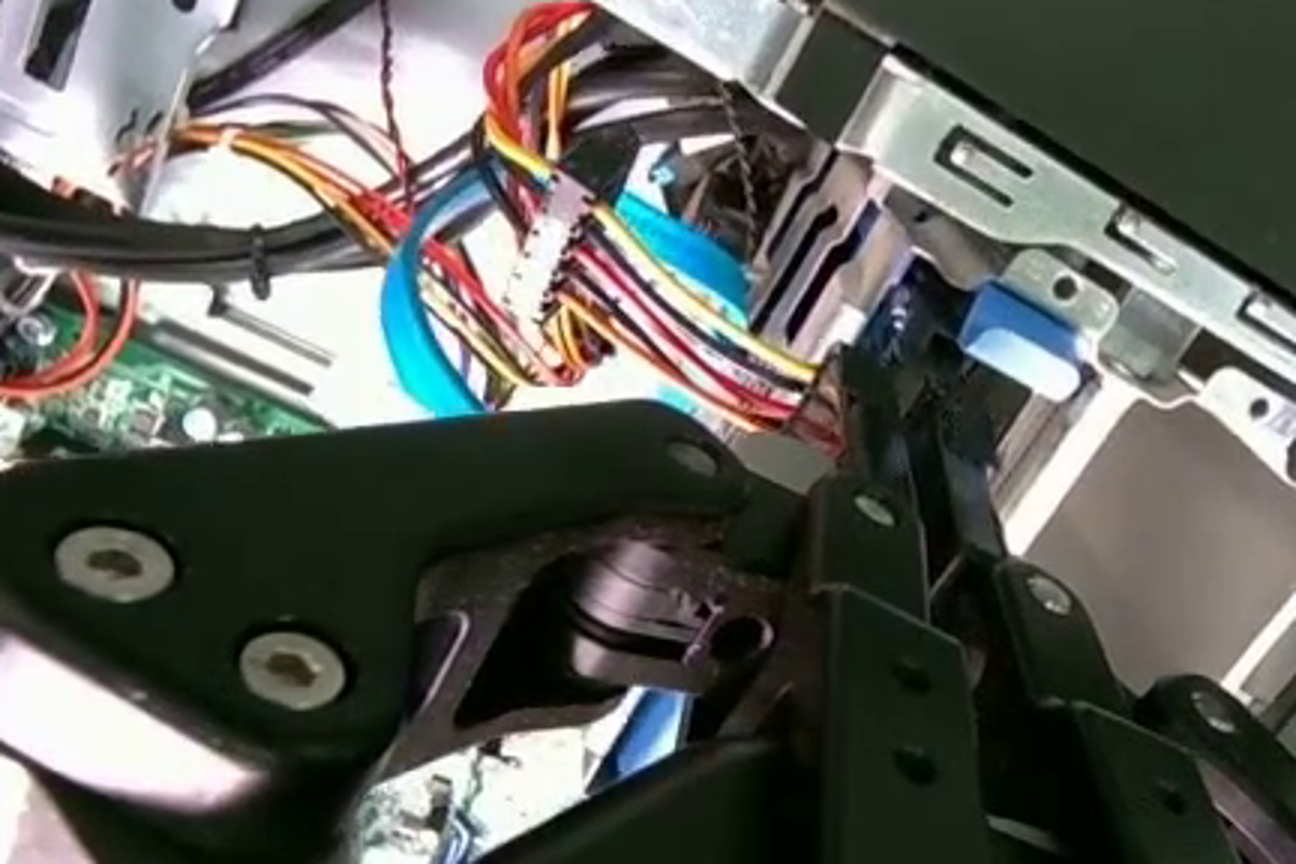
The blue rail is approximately 0.011m in width.
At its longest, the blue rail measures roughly 0.018m.
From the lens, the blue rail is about 0.161m away.
